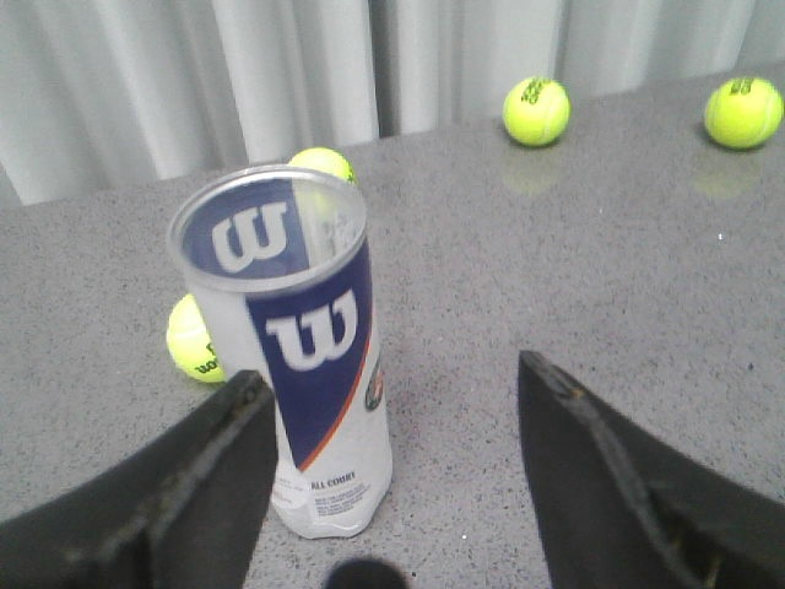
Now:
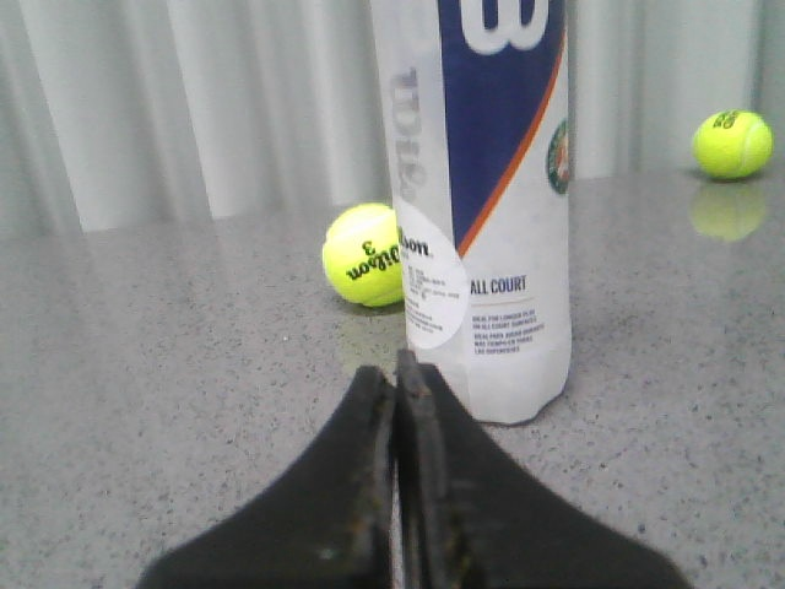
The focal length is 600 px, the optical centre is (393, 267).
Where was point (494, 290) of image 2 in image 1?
[331, 485]
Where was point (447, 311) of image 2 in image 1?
[294, 495]
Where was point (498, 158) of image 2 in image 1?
[325, 421]
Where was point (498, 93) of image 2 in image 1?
[321, 390]
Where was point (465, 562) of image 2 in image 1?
on the gripper
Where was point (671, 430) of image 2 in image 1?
[462, 525]
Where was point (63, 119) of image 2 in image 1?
out of view
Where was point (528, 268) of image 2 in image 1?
[355, 465]
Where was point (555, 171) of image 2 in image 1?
[371, 401]
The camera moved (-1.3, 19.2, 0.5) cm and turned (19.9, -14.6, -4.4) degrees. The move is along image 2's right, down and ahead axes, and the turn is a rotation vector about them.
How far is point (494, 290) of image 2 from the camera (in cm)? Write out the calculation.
In image 1: (331, 485)
Lens distortion: small
With the camera's turn undone = (331, 485) rotated by (-19.9, 14.6, 4.4) degrees = (460, 769)
Disparity in y = 769 − 290 = 479 px
Pixels from centre = 769 − 267 = 502 px
Depth = (focal length × move down − pixels from centre × move ahead) / disparity = (600 × 19.2 − 502 × 0.5) / 479 = (11520 − 251) / 479 = 11269 / 479 = 23.5 cm
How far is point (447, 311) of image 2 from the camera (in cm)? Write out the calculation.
In image 1: (294, 495)
Lens distortion: small
With the camera's turn undone = (294, 495) rotated by (-19.9, 14.6, 4.4) degrees = (414, 773)
Disparity in y = 773 − 311 = 462 px
Pixels from centre = 773 − 267 = 506 px
Depth = (focal length × move down − pixels from centre × move ahead) / disparity = (600 × 19.2 − 506 × 0.5) / 462 = (11520 − 253) / 462 = 11267 / 462 = 24.4 cm
